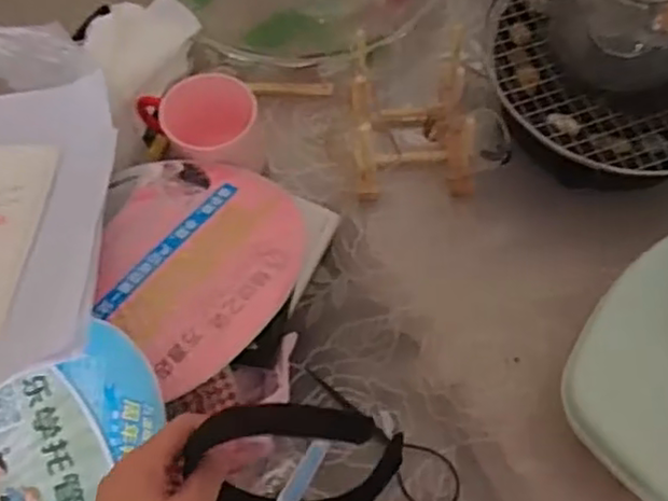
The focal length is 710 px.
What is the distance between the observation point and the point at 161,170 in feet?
2.086

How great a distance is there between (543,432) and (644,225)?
0.228 meters

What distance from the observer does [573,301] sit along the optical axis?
64.1 centimetres

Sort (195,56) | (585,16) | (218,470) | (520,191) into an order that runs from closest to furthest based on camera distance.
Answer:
(218,470)
(585,16)
(520,191)
(195,56)

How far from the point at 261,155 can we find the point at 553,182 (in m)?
0.295

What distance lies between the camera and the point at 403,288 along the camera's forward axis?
661 millimetres

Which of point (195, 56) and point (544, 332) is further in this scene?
point (195, 56)

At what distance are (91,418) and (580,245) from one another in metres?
0.454

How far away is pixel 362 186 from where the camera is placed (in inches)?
27.14

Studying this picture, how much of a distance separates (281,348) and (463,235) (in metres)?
0.211

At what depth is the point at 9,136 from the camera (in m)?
0.657

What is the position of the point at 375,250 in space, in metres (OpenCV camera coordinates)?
(0.040, 0.000, 0.678)

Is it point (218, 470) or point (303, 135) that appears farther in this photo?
point (303, 135)

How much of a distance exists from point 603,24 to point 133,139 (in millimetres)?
434

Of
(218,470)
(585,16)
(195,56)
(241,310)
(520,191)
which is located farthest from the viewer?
(195,56)

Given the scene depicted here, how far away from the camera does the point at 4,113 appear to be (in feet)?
2.208

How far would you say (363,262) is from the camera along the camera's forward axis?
2.213 feet

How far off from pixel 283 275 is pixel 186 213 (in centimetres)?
10.0

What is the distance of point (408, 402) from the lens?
1.986ft

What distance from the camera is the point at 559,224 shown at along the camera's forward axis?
684 millimetres

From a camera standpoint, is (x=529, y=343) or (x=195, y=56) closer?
(x=529, y=343)

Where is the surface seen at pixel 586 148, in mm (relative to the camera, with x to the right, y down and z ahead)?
(225, -91, 615)

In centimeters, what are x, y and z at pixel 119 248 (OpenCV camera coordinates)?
(-16.7, -0.2, 57.6)
